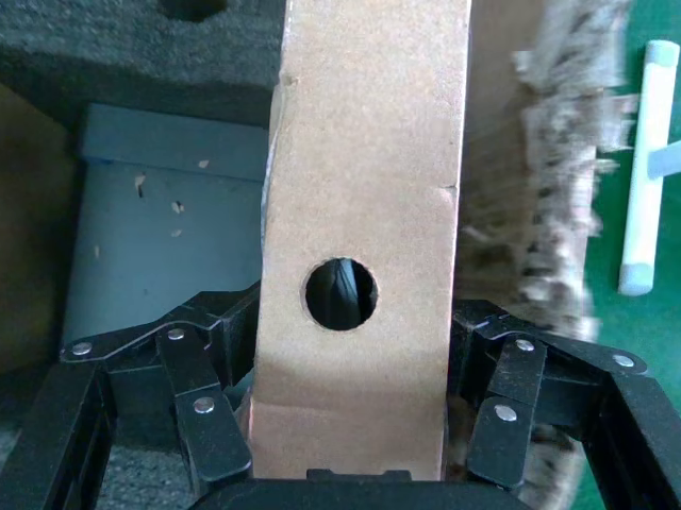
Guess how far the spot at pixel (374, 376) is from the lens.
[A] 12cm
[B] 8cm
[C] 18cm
A
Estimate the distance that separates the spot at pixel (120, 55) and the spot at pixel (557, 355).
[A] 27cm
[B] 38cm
A
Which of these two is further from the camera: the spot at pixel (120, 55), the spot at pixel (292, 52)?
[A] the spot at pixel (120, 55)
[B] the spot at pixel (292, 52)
A
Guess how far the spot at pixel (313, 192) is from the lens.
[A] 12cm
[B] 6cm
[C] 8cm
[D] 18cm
A
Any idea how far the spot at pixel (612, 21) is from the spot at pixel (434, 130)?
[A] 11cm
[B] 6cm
B
